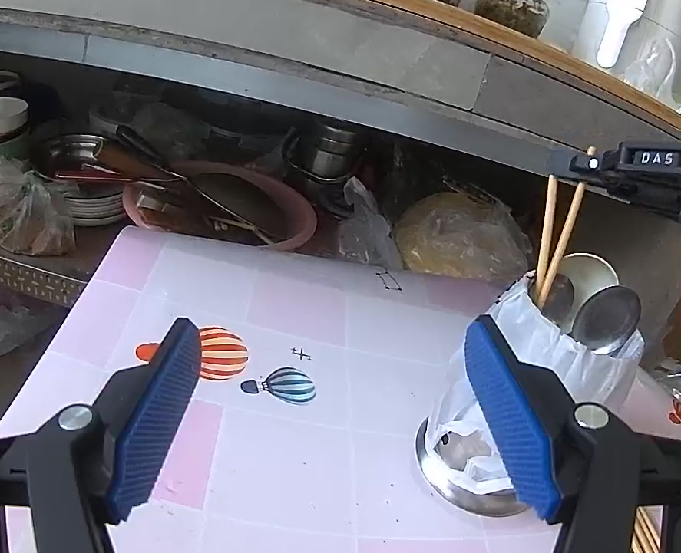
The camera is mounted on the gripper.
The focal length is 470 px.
The bag-lined holder seen at (584, 375) or the spot at pixel (560, 280): which one is nearer the camera?
The bag-lined holder seen at (584, 375) is closer to the camera.
I want to know how far the spot at pixel (666, 173) is from the camera. I need it in cm. No need to be exact.
The camera is 21 centimetres from the spot at pixel (666, 173).
Report the depth value at the spot at pixel (274, 317). I need it in cm. No need to be exact.
45 centimetres from the camera.
Estimate the depth separation of the spot at pixel (328, 177) relative to the spot at pixel (4, 209). I need it in cm. No need to be exact.
32 centimetres behind.
